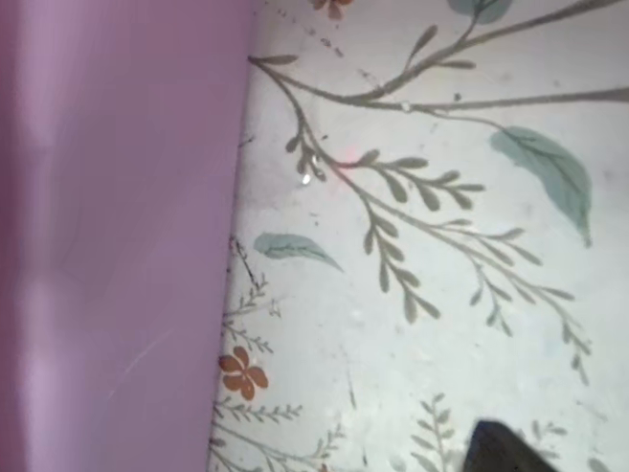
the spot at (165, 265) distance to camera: 16 centimeters
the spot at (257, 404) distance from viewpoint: 20 centimeters
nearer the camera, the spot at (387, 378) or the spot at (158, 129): the spot at (158, 129)
